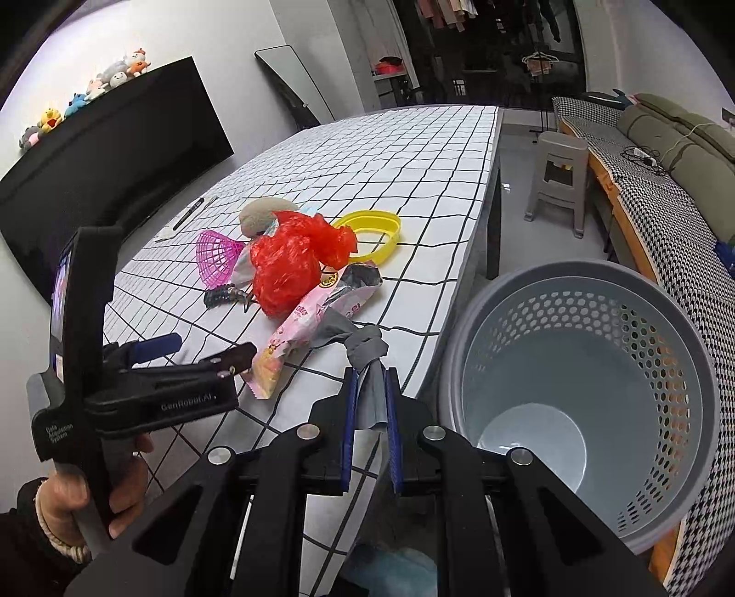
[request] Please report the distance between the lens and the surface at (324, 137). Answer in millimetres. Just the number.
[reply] 752
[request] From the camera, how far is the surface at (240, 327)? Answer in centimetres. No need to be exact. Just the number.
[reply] 24
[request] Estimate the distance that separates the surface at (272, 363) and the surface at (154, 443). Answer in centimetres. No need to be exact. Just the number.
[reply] 15
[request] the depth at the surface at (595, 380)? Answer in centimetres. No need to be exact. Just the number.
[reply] 27
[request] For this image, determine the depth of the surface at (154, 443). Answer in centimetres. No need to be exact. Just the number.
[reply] 17
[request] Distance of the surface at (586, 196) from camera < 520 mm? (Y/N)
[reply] N.
